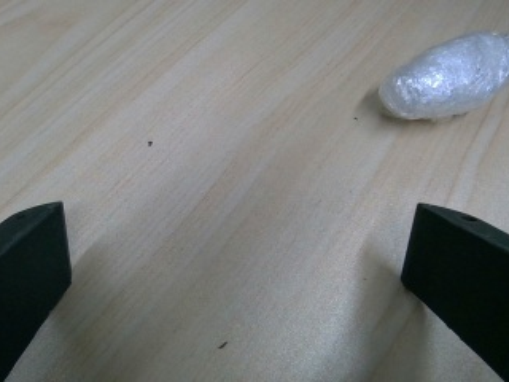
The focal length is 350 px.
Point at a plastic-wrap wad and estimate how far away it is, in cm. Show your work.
Position in the image: (454, 77)
Opposite edges: (445, 42), (472, 108)
Size in pixels = √((472 − 445)² + (108 − 42)²) = 71 px
Actual size ≈ 2.4 cm
Depth = focal length × actual size / size in pixels = 350 × 2.4 / 71 = 11.8 cm
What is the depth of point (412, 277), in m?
0.087
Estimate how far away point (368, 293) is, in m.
0.095
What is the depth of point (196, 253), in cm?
10.1
